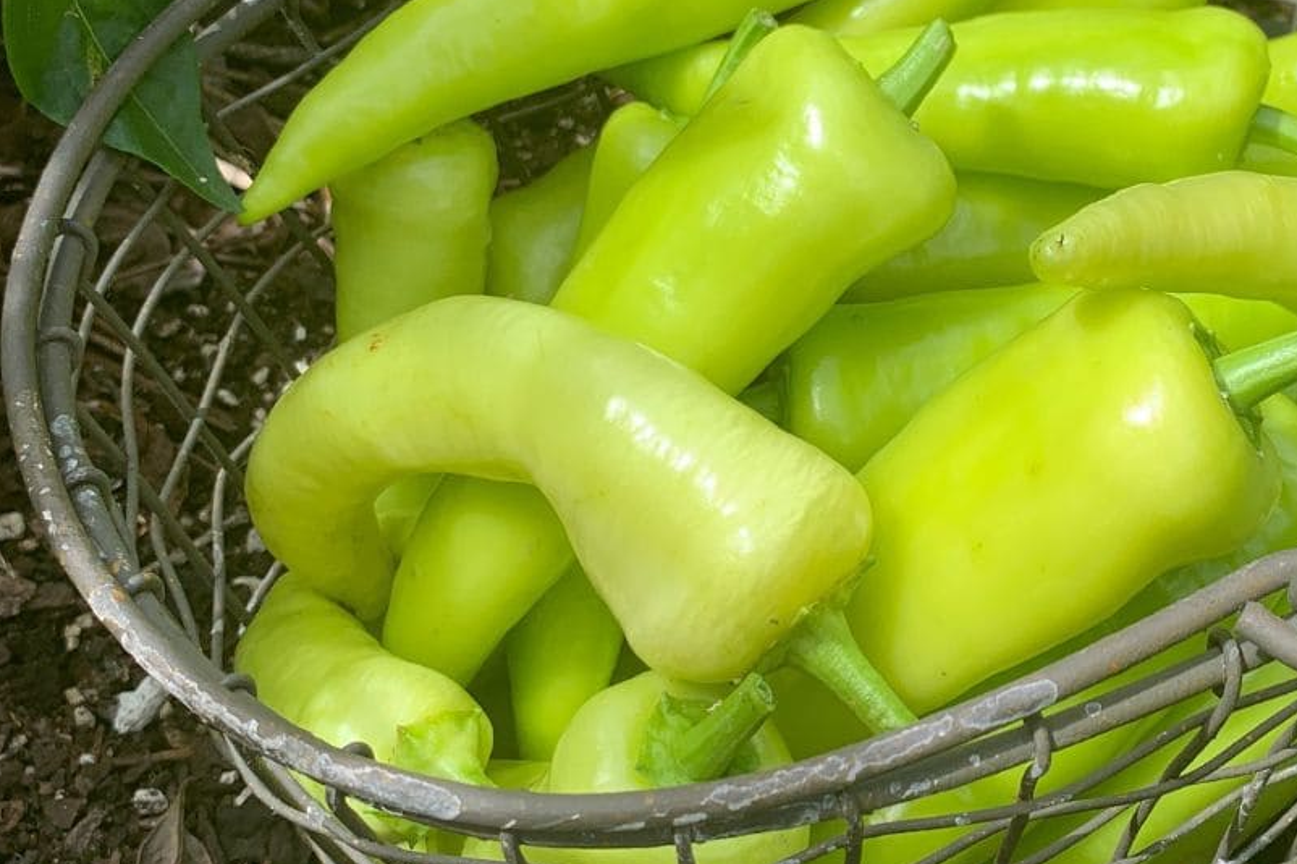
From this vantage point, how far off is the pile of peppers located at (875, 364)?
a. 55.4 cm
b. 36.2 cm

a. 55.4 cm

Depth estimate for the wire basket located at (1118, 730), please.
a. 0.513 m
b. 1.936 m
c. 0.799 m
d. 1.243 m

a. 0.513 m

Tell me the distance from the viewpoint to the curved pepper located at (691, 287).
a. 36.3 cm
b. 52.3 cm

b. 52.3 cm

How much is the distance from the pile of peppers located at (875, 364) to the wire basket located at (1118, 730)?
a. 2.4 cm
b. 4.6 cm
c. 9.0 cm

c. 9.0 cm

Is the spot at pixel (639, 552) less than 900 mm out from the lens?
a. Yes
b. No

a. Yes

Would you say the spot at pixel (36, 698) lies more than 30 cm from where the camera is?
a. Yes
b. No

a. Yes

